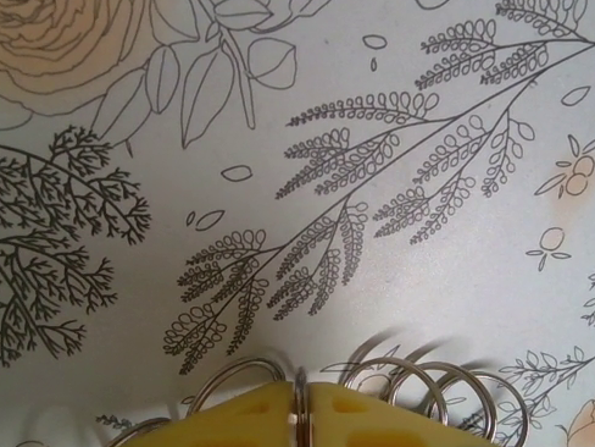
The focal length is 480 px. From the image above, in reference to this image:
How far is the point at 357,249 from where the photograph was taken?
3.83 inches

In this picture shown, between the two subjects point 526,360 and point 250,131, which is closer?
point 250,131

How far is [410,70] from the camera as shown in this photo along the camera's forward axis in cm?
8.9

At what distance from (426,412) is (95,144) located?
0.092 metres

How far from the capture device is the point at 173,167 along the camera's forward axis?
8.6 centimetres

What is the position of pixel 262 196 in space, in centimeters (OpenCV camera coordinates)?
(-0.7, -0.5, 9.0)

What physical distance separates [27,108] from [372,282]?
0.072m

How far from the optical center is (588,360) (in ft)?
0.385

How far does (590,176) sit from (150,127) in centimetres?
9.2

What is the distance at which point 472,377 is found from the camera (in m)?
0.110

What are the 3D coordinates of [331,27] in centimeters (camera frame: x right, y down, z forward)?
(0.6, -3.5, 8.5)

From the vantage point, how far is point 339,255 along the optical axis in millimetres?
97

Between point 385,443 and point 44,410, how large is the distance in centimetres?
6.8

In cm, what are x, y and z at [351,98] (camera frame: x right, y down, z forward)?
(1.0, -2.3, 8.9)

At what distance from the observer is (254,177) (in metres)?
0.089

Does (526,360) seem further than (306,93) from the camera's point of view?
Yes

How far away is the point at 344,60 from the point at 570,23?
0.046 metres

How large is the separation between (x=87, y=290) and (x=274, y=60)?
0.180 feet

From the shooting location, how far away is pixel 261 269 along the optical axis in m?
0.094

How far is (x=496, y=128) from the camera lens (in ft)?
0.315

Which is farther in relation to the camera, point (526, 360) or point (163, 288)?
point (526, 360)
